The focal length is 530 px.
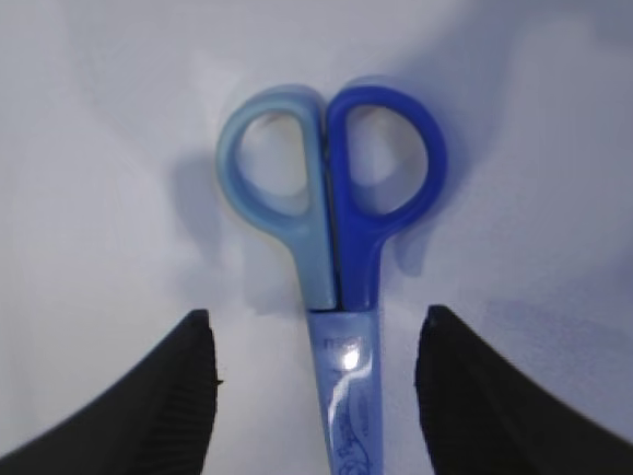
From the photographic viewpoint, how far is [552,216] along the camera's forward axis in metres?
0.128

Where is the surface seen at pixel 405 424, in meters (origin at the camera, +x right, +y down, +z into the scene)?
(0.025, 0.053, 0.157)

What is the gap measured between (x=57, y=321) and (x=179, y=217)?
0.051 metres

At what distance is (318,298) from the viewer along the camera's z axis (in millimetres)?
137

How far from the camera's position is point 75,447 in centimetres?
7.1

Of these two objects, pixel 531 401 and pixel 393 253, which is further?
pixel 393 253

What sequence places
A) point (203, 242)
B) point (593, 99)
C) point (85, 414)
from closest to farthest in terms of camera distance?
1. point (85, 414)
2. point (593, 99)
3. point (203, 242)

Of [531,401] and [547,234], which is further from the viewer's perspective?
[547,234]

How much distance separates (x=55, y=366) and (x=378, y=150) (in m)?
0.114

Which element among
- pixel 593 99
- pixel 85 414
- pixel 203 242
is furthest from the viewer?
pixel 203 242

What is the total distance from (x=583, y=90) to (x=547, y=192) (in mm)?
24

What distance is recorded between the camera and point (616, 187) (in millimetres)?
124

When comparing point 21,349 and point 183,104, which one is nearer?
point 183,104

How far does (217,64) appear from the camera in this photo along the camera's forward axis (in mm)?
123

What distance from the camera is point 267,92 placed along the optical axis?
12.4 centimetres

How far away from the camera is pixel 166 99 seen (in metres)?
0.127

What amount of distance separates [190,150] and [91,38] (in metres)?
0.034

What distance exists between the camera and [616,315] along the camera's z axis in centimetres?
13.7

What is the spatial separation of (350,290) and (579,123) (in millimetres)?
65

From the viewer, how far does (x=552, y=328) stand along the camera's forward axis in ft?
0.459

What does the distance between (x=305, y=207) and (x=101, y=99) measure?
0.183 ft

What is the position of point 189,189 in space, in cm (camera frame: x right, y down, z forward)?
(-3.2, -1.2, 13.6)

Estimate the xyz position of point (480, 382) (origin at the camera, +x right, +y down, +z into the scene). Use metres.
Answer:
(0.026, 0.023, 0.086)
